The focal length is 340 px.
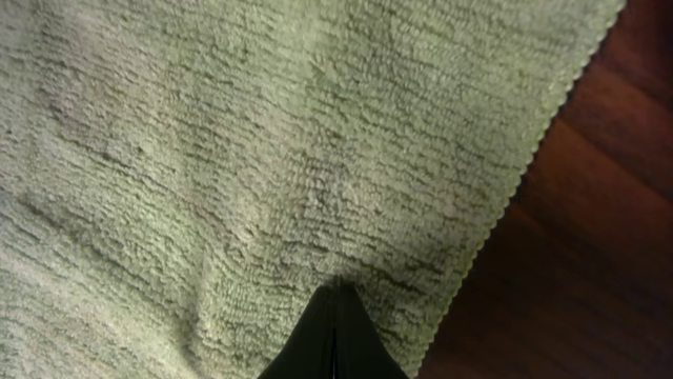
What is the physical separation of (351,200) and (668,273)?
73mm

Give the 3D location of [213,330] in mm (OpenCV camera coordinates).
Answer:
(-37, 44, 106)

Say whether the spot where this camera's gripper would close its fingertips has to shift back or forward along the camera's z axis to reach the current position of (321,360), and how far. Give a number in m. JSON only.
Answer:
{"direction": "back", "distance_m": 0.032}

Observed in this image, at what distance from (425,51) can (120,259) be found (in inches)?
4.56

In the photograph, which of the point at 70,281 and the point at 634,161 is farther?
the point at 70,281

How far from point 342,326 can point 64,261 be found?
0.367ft

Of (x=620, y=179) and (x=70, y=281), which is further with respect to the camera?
(x=70, y=281)

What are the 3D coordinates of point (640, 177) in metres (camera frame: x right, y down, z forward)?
(0.068, -0.002, 0.074)

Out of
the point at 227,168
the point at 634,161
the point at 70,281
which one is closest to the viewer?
the point at 634,161

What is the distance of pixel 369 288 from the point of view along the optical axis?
0.304ft

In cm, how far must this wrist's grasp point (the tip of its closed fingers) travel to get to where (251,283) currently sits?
2.5

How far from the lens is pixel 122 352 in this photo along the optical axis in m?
0.124

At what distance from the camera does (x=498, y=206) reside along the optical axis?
8.3cm

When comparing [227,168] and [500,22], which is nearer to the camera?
[500,22]

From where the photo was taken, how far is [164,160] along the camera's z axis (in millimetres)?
106

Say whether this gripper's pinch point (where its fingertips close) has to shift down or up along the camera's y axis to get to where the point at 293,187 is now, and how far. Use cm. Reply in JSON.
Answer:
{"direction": "up", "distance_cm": 3.5}

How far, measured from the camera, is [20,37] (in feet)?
0.387

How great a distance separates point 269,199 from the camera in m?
0.096

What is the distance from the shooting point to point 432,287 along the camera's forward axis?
9.0 centimetres

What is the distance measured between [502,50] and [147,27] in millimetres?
100

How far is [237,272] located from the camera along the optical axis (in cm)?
10.1

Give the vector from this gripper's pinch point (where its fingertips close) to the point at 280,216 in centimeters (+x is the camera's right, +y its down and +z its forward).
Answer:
(-1.5, -2.7, 0.1)

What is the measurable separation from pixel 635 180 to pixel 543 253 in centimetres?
2.5

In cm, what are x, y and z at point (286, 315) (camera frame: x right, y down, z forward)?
(-1.4, 3.8, 10.1)

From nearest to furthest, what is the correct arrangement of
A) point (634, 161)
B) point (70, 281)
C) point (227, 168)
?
point (634, 161) < point (227, 168) < point (70, 281)

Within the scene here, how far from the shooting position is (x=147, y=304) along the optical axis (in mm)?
114
